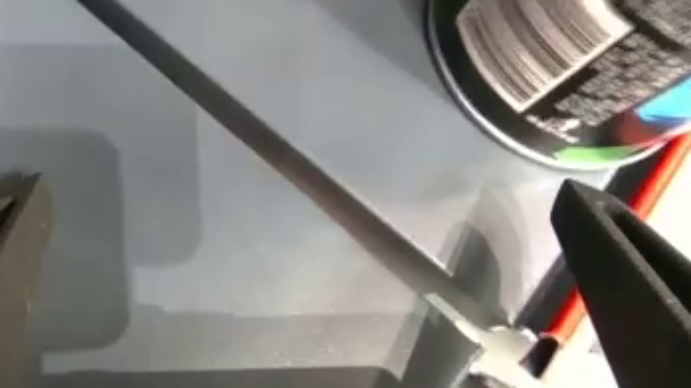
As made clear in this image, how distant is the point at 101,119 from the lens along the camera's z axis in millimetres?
134

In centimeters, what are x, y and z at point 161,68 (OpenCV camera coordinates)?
(-4.1, -2.8, 14.1)

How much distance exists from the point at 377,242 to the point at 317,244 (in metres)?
0.013

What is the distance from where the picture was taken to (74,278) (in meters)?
0.124

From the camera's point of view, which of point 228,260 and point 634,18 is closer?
point 634,18

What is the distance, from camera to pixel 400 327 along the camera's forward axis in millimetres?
137

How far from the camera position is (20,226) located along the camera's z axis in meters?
0.103

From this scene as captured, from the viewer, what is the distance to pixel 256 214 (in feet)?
0.447

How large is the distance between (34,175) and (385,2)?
3.53 inches

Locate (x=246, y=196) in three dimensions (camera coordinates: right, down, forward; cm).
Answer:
(-2.1, 0.1, 13.7)

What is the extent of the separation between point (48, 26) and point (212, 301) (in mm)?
70

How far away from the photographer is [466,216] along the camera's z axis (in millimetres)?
147

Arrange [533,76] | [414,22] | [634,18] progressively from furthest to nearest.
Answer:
[414,22], [533,76], [634,18]

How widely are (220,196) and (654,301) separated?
0.264 feet

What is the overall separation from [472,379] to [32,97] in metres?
0.109

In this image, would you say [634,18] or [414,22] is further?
[414,22]

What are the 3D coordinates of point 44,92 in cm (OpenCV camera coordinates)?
(-6.4, -2.2, 13.3)

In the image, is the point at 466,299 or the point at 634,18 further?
the point at 466,299

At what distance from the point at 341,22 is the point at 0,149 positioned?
8.1cm

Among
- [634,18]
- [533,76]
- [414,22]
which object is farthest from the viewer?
[414,22]

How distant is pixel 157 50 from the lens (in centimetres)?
14.2

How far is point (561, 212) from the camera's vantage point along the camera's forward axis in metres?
0.134

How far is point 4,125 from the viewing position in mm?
129
